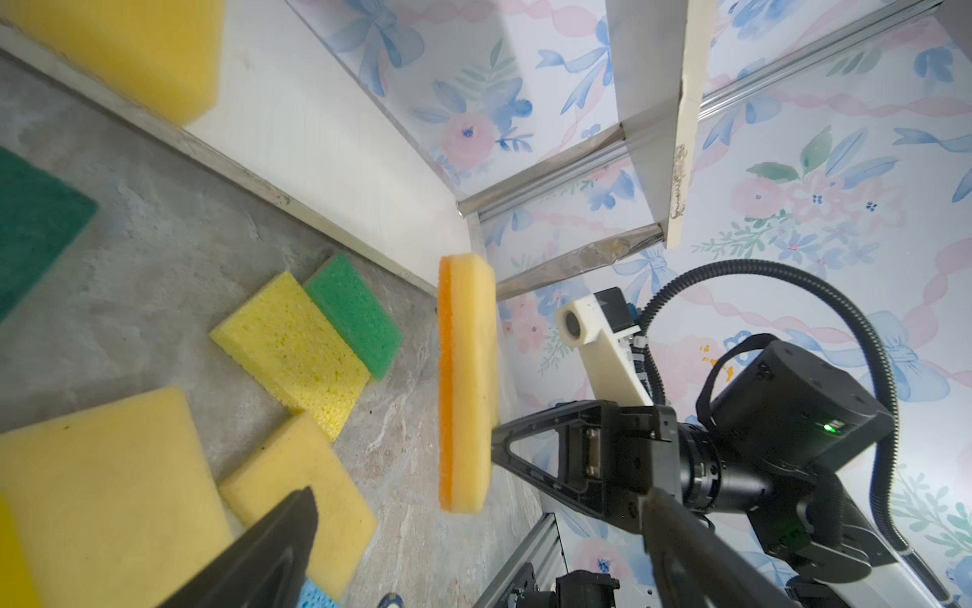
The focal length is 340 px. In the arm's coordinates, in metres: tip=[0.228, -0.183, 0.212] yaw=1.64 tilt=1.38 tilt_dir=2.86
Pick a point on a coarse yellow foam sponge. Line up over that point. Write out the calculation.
Coarse yellow foam sponge: pixel (467, 277)
Going straight down, the gripper lands at: (131, 561)
Offset right in the image: about 0.008 m
Offset up in the image: about 0.098 m
Image right, in the arm's axes = (cos(yaw), sin(yaw)) = (cos(1.64), sin(1.64)) = (-0.069, 0.998)
Image up, in the arm's axes = (-sin(yaw), cos(yaw)) = (-0.998, -0.069)
Move = offset right * image right + offset up * image up = 0.008 * (-0.069, 0.998) + 0.098 * (-0.998, -0.069) = (-0.098, 0.001) m
New position = tip + move = (0.228, -0.183) + (-0.098, 0.001) = (0.130, -0.182) m
Distance to move = sqrt((-0.098)^2 + 0.001^2) = 0.098 m
Lined up to begin with (within 0.02 m)? 0.098 >= 0.02, so no
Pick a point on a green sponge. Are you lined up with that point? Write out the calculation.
Green sponge: pixel (339, 292)
Going straight down, the gripper lands at: (131, 561)
Offset right in the image: about 0.058 m
Offset up in the image: about 0.211 m
Image right, in the arm's axes = (cos(yaw), sin(yaw)) = (cos(1.64), sin(1.64)) = (-0.069, 0.998)
Image up, in the arm's axes = (-sin(yaw), cos(yaw)) = (-0.998, -0.069)
Move = offset right * image right + offset up * image up = 0.058 * (-0.069, 0.998) + 0.211 * (-0.998, -0.069) = (-0.215, 0.043) m
New position = tip + move = (0.228, -0.183) + (-0.215, 0.043) = (0.013, -0.140) m
Distance to move = sqrt((-0.215)^2 + 0.043^2) = 0.219 m
Lined up (within 0.02 m)? 0.219 >= 0.02, so no
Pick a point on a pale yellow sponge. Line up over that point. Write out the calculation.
Pale yellow sponge: pixel (278, 336)
Going straight down, the gripper lands at: (131, 561)
Offset right in the image: about 0.024 m
Offset up in the image: about 0.141 m
Image right, in the arm's axes = (cos(yaw), sin(yaw)) = (cos(1.64), sin(1.64)) = (-0.069, 0.998)
Image up, in the arm's axes = (-sin(yaw), cos(yaw)) = (-0.998, -0.069)
Move = offset right * image right + offset up * image up = 0.024 * (-0.069, 0.998) + 0.141 * (-0.998, -0.069) = (-0.142, 0.014) m
New position = tip + move = (0.228, -0.183) + (-0.142, 0.014) = (0.086, -0.169) m
Distance to move = sqrt((-0.142)^2 + 0.014^2) = 0.143 m
Lined up to begin with (within 0.02 m)? 0.143 >= 0.02, so no
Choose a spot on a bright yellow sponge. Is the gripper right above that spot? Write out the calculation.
Bright yellow sponge: pixel (150, 47)
Going straight down, the gripper lands at: (131, 561)
Offset right in the image: about -0.125 m, after correcting for the viewing angle (in raw pixels, the point is right of the landing spot)
Offset up in the image: about 0.177 m
Image right, in the arm's axes = (cos(yaw), sin(yaw)) = (cos(1.64), sin(1.64)) = (-0.069, 0.998)
Image up, in the arm's axes = (-sin(yaw), cos(yaw)) = (-0.998, -0.069)
Move = offset right * image right + offset up * image up = -0.125 * (-0.069, 0.998) + 0.177 * (-0.998, -0.069) = (-0.168, -0.137) m
New position = tip + move = (0.228, -0.183) + (-0.168, -0.137) = (0.060, -0.320) m
Distance to move = sqrt((-0.168)^2 + (-0.137)^2) = 0.217 m
Lined up (within 0.02 m)? 0.217 >= 0.02, so no
